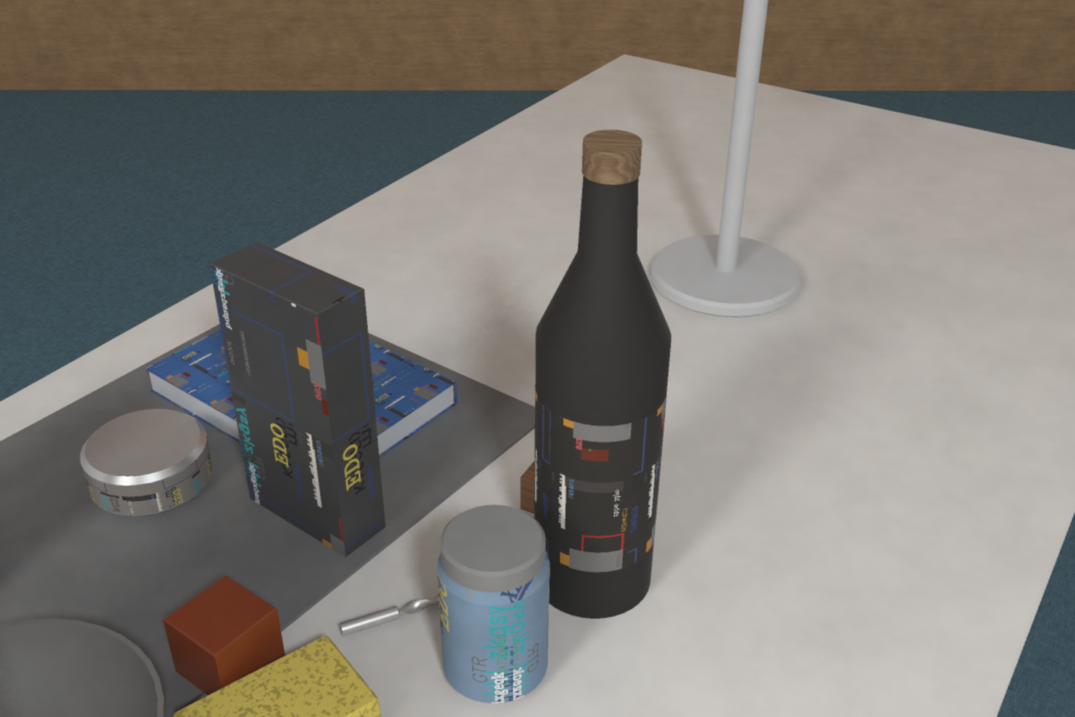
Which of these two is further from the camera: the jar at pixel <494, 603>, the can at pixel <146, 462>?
the can
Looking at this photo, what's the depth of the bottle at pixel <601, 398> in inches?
about 24.1 in
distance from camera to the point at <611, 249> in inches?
about 23.2 in
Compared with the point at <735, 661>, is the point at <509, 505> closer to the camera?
no
